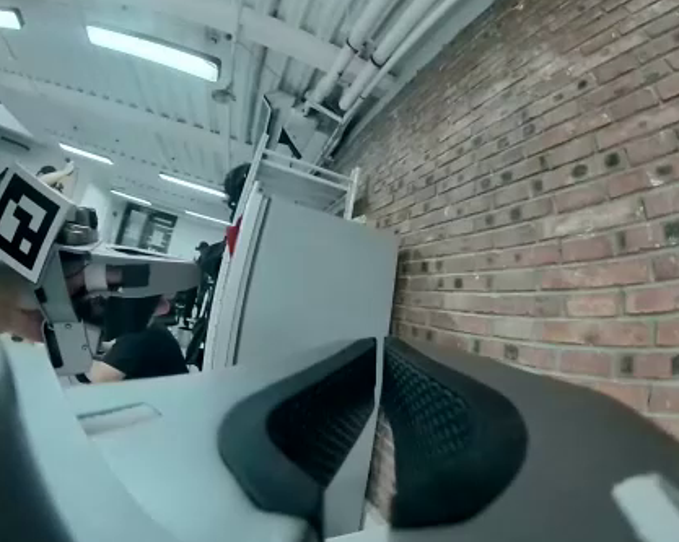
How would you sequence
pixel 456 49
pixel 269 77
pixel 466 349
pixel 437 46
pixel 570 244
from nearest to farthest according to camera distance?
pixel 570 244 < pixel 466 349 < pixel 456 49 < pixel 437 46 < pixel 269 77

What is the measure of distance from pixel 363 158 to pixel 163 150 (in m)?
3.617

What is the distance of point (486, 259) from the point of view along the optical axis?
602 mm

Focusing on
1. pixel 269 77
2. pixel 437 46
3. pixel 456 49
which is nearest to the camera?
pixel 456 49

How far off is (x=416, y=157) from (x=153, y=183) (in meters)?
4.768

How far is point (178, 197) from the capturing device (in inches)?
159.08

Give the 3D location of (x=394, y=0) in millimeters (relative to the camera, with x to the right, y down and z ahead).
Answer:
(233, -1378, 773)

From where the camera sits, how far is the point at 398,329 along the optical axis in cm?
93.7

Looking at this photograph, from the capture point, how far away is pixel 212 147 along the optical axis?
2.929 metres

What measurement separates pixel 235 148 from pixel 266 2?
2058mm

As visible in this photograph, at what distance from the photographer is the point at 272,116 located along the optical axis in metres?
1.841

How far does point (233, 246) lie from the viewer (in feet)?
2.869

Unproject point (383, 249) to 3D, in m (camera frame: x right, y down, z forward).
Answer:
(0.157, -0.074, 0.873)

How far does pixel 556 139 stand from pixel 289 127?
1.961m

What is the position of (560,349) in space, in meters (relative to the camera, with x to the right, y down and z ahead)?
(0.445, 0.187, 0.391)

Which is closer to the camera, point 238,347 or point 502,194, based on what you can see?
point 502,194

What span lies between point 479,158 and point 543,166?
0.233 meters

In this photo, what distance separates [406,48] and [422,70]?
19.3cm

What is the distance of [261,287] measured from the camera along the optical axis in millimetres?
712

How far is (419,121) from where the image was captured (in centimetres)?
99.2

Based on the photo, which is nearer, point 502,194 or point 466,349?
point 502,194

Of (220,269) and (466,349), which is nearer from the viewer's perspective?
(466,349)

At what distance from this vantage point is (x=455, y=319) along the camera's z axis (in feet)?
2.237
